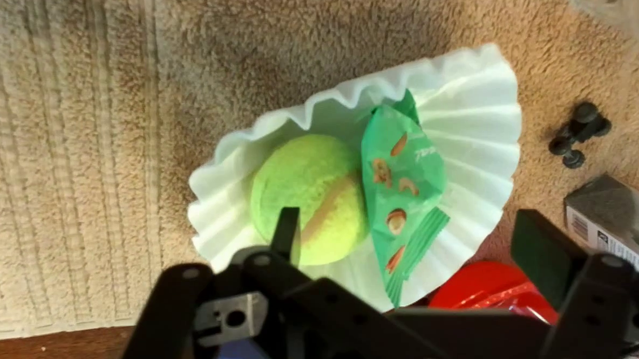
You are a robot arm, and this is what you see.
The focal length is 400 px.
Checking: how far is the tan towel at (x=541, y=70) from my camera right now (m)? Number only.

0.232

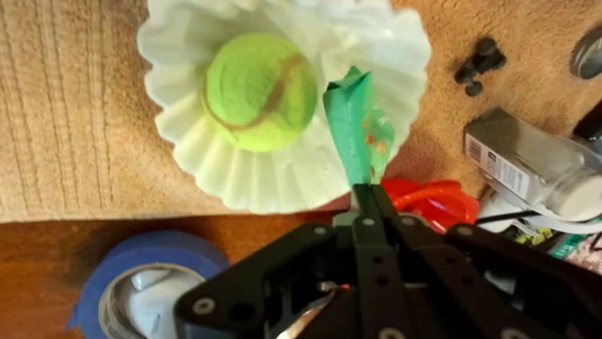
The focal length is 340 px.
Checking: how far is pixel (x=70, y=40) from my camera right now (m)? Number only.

0.170

